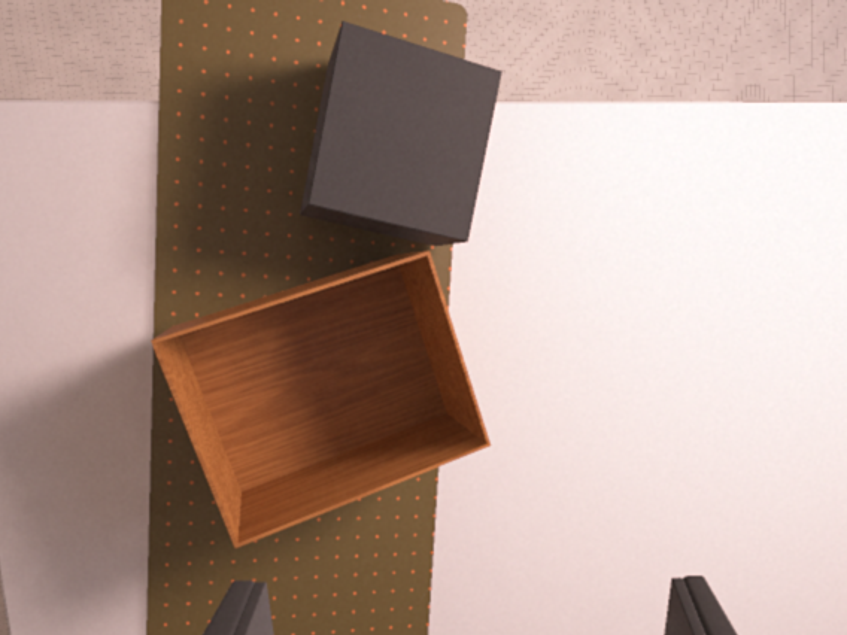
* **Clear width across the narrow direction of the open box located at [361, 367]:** 12cm
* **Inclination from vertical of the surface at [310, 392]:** 90 deg
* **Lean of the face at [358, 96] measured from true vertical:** 90 deg
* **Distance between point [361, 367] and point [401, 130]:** 18cm
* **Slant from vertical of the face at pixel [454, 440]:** 0 deg
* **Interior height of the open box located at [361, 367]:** 10cm
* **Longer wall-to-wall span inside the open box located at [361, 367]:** 16cm
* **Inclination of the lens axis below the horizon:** 77 deg
